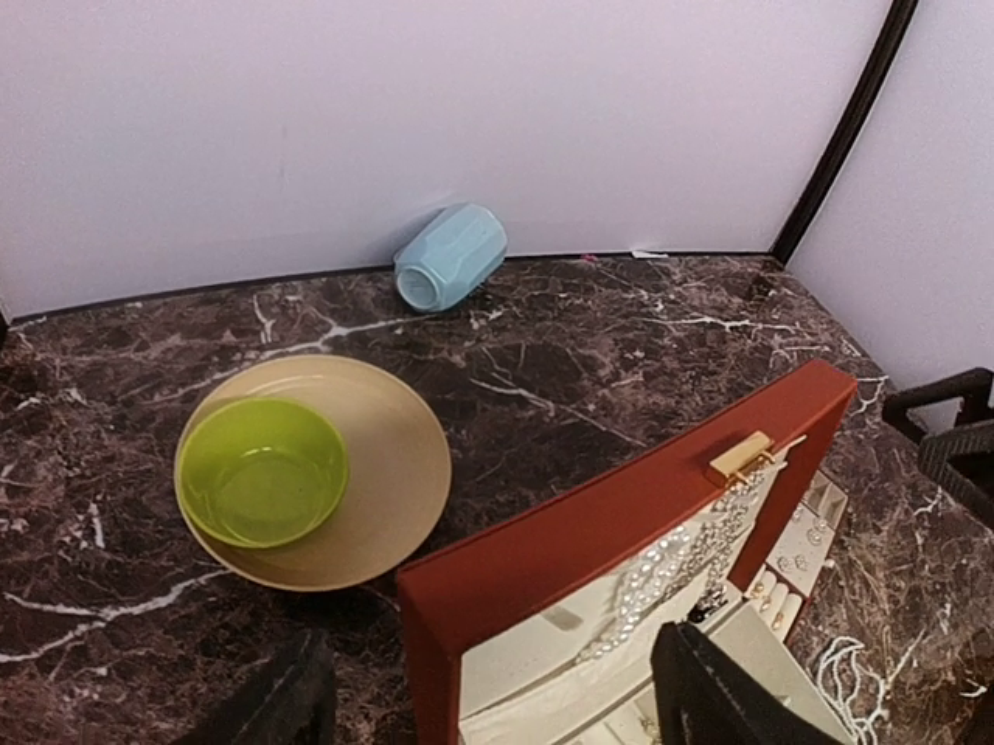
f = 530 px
**The gold latch seen at x=750, y=453 doesn't move. Which direction in the frame, up or down, does the case lid seen at x=477, y=589 have to travel to reach it?**
up

**From the camera's view, is the gripper positioned to the right of the gold latch seen at x=750, y=453? (yes/no)**
no

**Relative to the case lid seen at x=477, y=589, which way is the gold latch seen at x=750, y=453 in the photo: right or left?**
right

**Given that the beige plate seen at x=395, y=497 won't move, must the gold latch seen at x=750, y=453 go left or right to reach it?**
left

**Would the fingertips overshoot the gold latch seen at x=750, y=453 if the gripper advanced 1 in? (yes/no)**
no

**The green bowl seen at x=264, y=464 is fixed in place; which horizontal direction should the case lid seen at x=477, y=589 be shifted to reach it?**
left

**Using the beige plate seen at x=395, y=497 as the baseline, is the gold latch seen at x=750, y=453 closer to the camera or farther from it?**
closer

**To reach the gold latch seen at x=750, y=453, which is stationary, would the green bowl seen at x=264, y=464 move closer to the camera or farther from the camera?**
closer

